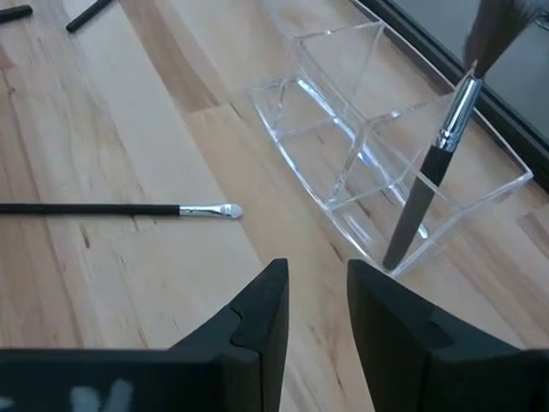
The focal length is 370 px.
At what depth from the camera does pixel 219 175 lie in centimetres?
24.0

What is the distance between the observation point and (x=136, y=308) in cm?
18.7

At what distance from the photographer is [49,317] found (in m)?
0.18

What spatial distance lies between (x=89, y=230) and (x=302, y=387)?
140 millimetres

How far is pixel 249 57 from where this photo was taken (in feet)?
1.02

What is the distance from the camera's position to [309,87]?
30.2 cm

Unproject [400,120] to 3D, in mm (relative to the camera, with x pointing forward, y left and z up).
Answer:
(296, -102, 69)

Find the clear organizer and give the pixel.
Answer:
[374, 149]

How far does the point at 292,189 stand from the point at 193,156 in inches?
2.68

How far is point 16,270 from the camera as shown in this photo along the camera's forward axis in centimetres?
18.8

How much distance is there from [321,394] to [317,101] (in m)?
0.21

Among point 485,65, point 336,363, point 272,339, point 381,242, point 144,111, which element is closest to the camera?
point 272,339

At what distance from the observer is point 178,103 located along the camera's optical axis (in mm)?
270

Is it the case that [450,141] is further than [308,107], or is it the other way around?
[308,107]

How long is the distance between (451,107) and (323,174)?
0.348ft

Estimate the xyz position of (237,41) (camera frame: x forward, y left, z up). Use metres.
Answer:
(0.321, 0.032, 0.141)

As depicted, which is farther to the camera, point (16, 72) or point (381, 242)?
point (16, 72)

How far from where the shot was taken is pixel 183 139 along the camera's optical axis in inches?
9.92
